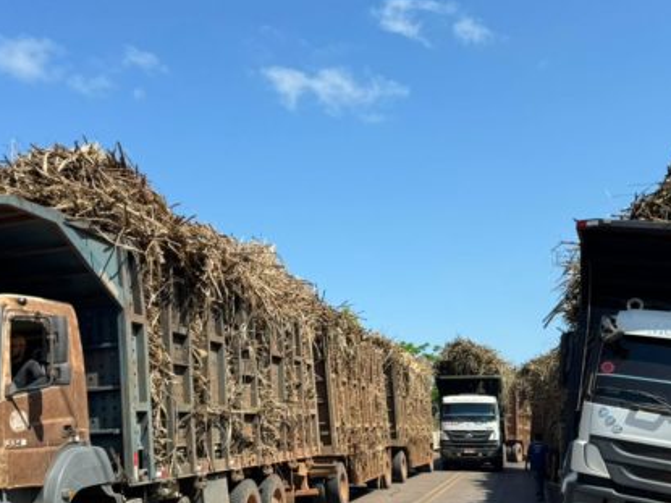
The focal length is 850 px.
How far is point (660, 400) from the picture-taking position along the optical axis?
27.3 feet

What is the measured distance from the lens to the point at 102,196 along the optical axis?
898 centimetres

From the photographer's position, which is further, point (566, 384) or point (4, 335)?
point (566, 384)

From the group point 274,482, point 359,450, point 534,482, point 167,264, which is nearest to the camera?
point 167,264

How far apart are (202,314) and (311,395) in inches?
214

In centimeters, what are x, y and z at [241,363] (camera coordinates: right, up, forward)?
(-133, -158, 1184)

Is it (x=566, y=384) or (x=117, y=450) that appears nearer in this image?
(x=117, y=450)

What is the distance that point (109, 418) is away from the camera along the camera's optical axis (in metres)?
8.28

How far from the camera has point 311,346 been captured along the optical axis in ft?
51.9

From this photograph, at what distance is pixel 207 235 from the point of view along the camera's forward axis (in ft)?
35.5

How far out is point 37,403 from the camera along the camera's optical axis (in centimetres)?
705

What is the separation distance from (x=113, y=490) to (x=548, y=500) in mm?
13881

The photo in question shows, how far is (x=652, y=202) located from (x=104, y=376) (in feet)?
23.6

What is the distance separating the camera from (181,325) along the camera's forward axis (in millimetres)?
9989

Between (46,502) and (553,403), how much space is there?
68.5ft

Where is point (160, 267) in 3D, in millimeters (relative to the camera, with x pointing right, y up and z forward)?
(-1970, -184, 9451)

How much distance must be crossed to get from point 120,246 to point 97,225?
334 millimetres

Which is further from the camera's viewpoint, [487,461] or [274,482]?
[487,461]

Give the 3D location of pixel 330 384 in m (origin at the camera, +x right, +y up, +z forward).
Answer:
(-0.10, -2.65, 16.79)

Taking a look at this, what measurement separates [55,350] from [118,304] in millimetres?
1300

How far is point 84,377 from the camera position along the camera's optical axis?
8.08 meters

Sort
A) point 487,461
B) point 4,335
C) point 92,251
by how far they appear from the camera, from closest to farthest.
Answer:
point 4,335 → point 92,251 → point 487,461

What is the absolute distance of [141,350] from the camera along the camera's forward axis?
8652 mm
